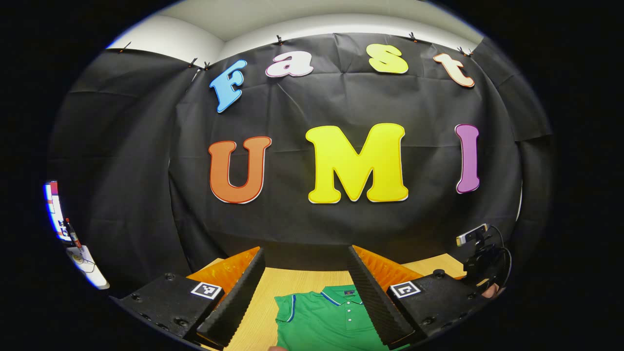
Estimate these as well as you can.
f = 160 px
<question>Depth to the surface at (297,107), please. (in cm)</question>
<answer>approximately 52.9 cm</answer>
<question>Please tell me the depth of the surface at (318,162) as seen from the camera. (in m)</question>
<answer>approximately 0.498 m</answer>
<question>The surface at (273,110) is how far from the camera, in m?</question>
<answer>approximately 0.552 m</answer>
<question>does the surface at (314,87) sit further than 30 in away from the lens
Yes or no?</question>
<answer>no</answer>
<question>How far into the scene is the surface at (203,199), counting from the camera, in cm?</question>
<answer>approximately 55.6 cm</answer>
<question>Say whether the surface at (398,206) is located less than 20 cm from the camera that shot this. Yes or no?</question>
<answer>no</answer>
